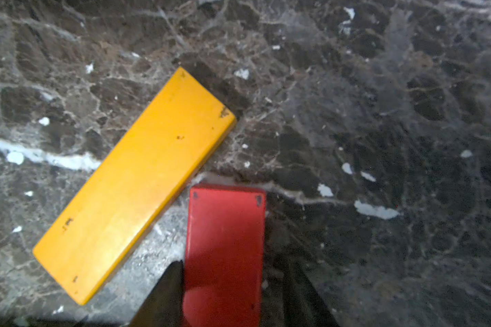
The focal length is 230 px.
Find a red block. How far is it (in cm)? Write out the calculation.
Pixel: (223, 262)
Opposite edges: (185, 262), (261, 266)
Apparent size = sqrt((261 - 185)^2 + (266 - 262)^2) = 76 px
Physical size ≈ 2.8 cm
Depth = focal length * physical size / apparent size = 230 * 2.8 / 76 = 8.5 cm
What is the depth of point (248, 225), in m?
0.086
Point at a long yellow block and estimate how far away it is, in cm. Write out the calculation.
Pixel: (184, 124)
Opposite edges: (56, 280), (210, 93)
Apparent size = sqrt((210 - 56)^2 + (280 - 93)^2) = 242 px
Physical size ≈ 8.9 cm
Depth = focal length * physical size / apparent size = 230 * 8.9 / 242 = 8.5 cm
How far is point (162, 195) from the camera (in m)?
0.088
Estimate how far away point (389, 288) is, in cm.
9.7
